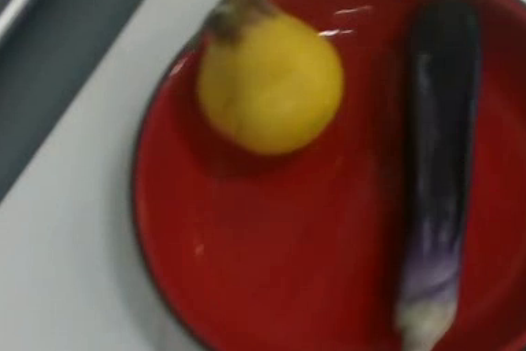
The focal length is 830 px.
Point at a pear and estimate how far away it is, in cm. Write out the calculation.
Pixel: (270, 80)
Edge pixels: (202, 42), (332, 121)
Size in the image = sqrt((332 - 202)^2 + (121 - 42)^2) = 152 px
Real size: about 7.8 cm
Distance from the camera = focal length * real size / size in the image = 830 * 7.8 / 152 = 42.6 cm
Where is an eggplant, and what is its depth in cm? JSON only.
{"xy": [439, 174], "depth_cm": 40.6}
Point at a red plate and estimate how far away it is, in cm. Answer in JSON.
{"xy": [284, 272], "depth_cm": 43.4}
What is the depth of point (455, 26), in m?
0.423
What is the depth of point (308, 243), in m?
0.437
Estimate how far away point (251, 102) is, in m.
0.415
